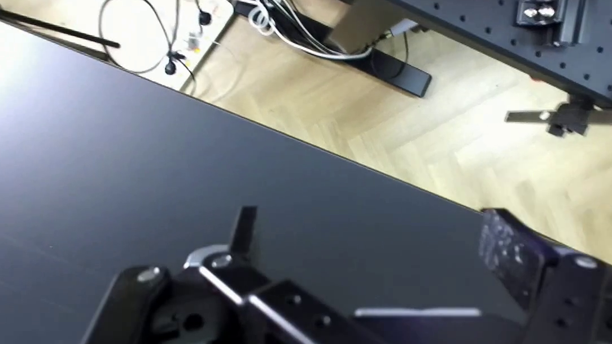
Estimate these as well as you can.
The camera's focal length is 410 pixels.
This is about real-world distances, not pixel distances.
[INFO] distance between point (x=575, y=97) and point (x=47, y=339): 720 mm
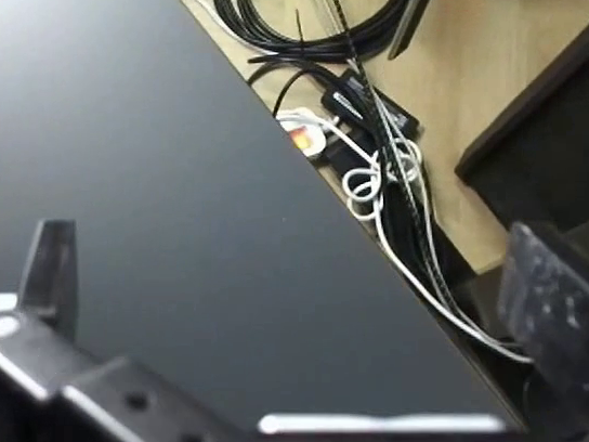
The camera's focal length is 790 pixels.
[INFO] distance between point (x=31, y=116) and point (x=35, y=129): 8 mm
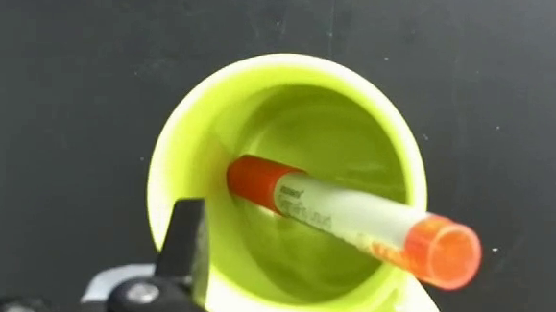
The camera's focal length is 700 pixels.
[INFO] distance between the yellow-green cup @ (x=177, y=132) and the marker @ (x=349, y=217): 60 mm
